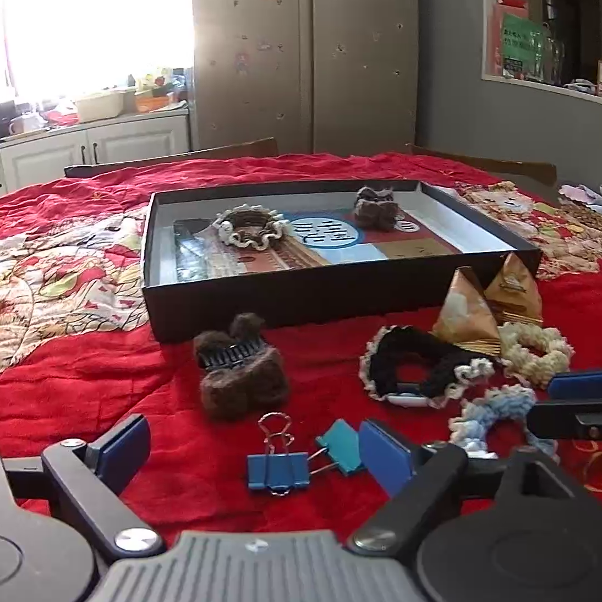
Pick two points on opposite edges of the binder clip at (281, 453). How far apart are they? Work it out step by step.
True size: about 2.4 cm
Edges: (252, 454), (307, 453)
Apparent size = sqrt((307 - 252)^2 + (454 - 453)^2) = 55 px
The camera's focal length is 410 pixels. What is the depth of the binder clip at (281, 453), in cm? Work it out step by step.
Depth = focal length * true size / apparent size = 410 * 2.4 / 55 = 17.9 cm
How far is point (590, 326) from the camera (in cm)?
25.8
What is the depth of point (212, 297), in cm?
24.5
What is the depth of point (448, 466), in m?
0.083
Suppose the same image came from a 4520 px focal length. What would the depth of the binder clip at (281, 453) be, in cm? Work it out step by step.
Depth = focal length * true size / apparent size = 4520 * 2.4 / 55 = 197.2 cm
